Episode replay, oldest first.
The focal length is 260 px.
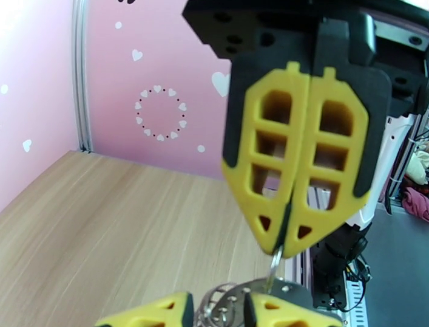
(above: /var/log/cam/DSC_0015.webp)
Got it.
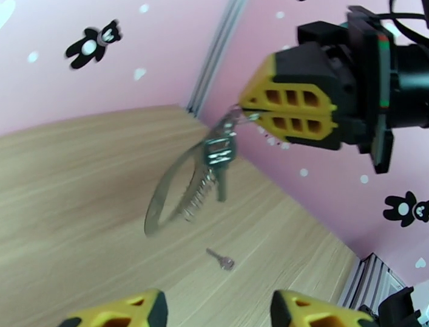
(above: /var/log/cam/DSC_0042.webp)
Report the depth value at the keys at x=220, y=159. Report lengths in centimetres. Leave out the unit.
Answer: 17.4
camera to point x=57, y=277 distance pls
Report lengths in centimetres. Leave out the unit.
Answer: 25.9
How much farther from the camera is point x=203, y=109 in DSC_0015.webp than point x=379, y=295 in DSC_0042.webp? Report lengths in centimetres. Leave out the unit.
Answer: 25.4
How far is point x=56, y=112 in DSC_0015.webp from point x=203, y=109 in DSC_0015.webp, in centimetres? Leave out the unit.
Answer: 46.7
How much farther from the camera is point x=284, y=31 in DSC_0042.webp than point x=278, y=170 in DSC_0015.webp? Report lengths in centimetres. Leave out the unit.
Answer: 53.9
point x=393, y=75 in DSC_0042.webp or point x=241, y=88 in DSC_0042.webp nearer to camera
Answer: point x=393, y=75 in DSC_0042.webp
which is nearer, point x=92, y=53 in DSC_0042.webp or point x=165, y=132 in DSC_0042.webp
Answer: point x=92, y=53 in DSC_0042.webp
